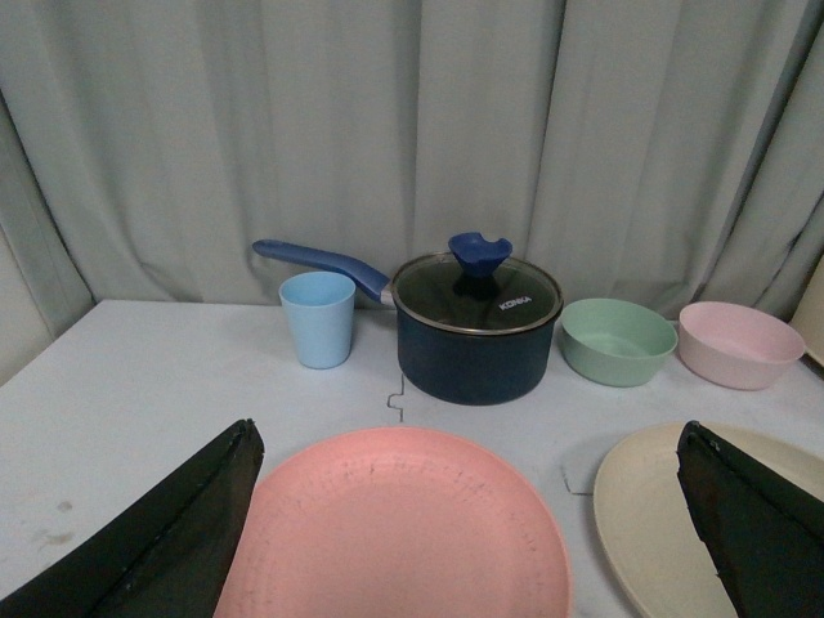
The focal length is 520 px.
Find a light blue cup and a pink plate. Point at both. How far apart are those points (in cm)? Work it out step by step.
Light blue cup: pixel (313, 335), depth: about 52.1 cm
Pink plate: pixel (384, 522), depth: about 38.2 cm
Gap across the image: about 15.6 cm
Depth gap = 52.1 - 38.2 = 13.9 cm
Straight-line distance = sqrt(gap across the image^2 + depth gap^2) = sqrt(15.6^2 + 13.9^2) = 20.9 cm
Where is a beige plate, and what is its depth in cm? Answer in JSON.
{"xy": [625, 496], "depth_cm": 39.7}
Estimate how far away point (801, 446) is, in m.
0.466
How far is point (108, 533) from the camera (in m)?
0.069
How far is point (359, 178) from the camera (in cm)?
54.0
